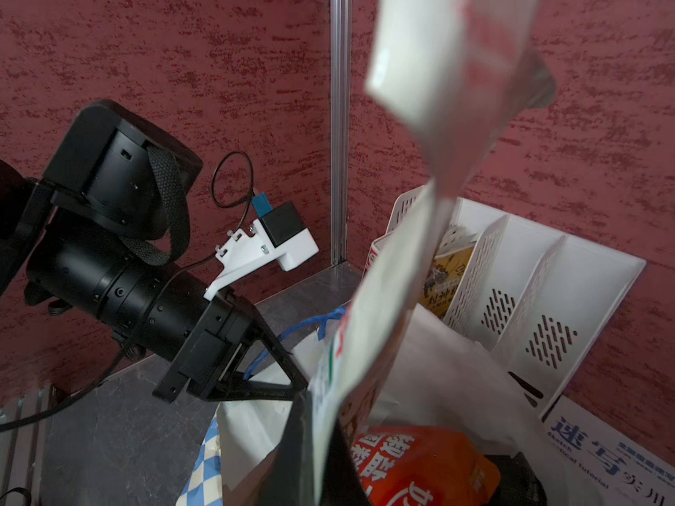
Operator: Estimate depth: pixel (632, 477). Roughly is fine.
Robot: Approximately 44 centimeters
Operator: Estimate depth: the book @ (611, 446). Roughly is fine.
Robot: Approximately 47 centimeters
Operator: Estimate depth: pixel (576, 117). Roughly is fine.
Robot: Approximately 39 centimeters
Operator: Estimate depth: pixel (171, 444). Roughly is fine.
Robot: Approximately 44 centimeters
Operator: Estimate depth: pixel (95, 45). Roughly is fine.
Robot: Approximately 38 centimeters
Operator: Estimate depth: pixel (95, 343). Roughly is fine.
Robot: Approximately 54 centimeters
